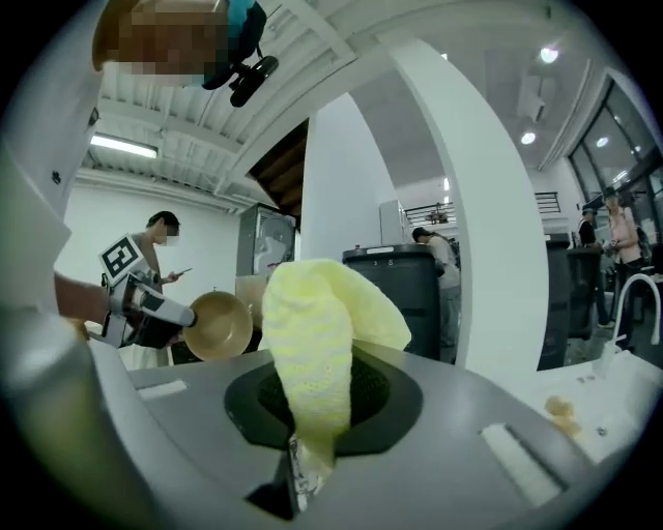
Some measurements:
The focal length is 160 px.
What distance is the cloth seen at 316,342 from the camera at? Answer in mm. Number only. -> 71
Distance between the cloth seen at 316,342 and the surface at 460,356 please
Answer in mm. Number only. -> 573
Work out how much farther the surface at 415,269 lies from the camera than the bowl seen at 218,324 does. Answer in mm. Number only. -> 476
What's the 3D distance the surface at 323,353 to the bowl seen at 218,324? Answer in mm. Number only. -> 246
Judging from the image, how far is the surface at 284,328 from the surface at 254,243? Answer in mm. Number only. -> 1642
Estimate the true distance between the surface at 231,312 and the surface at 208,284. Answer in mm. Number only. -> 3025
Estimate the extra distance from the camera to the surface at 254,243 compared with the surface at 231,312. Answer in mm. Number only. -> 1267
Tell me if the surface at 284,328 is beyond 50 millimeters from the camera. (yes/no) -> yes
